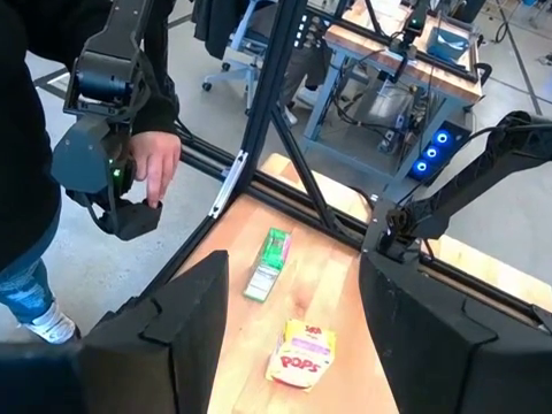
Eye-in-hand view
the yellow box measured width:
0.075 metres
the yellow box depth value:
0.515 metres
